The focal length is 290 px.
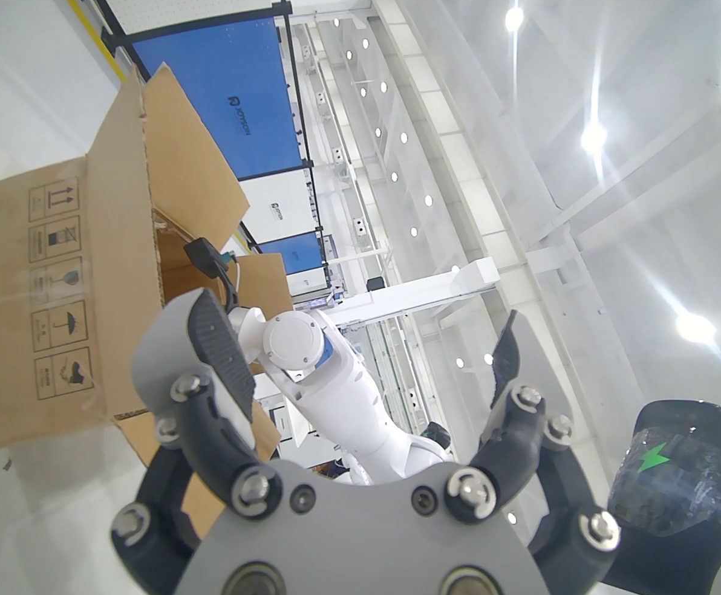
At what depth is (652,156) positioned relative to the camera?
295.0 cm

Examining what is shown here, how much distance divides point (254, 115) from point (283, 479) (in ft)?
9.75

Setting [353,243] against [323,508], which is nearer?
[323,508]

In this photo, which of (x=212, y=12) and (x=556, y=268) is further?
(x=556, y=268)

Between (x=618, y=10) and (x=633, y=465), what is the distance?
465.2cm

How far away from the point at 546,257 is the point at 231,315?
5.27m

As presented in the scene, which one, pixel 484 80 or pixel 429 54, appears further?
pixel 429 54

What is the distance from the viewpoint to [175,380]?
8.0cm

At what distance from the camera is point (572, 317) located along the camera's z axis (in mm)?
4483

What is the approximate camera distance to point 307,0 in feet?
16.45

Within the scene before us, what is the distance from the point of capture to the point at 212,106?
2.25 m

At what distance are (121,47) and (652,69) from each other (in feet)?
15.66

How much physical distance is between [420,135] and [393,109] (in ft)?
3.80

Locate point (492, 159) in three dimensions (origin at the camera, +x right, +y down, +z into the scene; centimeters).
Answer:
(231.5, -242.8, 497.4)

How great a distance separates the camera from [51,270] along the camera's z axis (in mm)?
226

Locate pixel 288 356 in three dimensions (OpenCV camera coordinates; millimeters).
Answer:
(-89, 74, 359)

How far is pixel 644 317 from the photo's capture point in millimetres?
3456

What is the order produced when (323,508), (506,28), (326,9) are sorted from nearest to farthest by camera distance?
(323,508) < (506,28) < (326,9)

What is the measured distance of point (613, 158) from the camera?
3356 millimetres

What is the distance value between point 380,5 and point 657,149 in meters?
5.83

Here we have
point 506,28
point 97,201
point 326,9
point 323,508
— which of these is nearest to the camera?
point 323,508

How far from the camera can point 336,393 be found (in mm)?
384

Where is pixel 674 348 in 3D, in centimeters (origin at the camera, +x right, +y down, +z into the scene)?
(376.1, 61.9, 315.7)
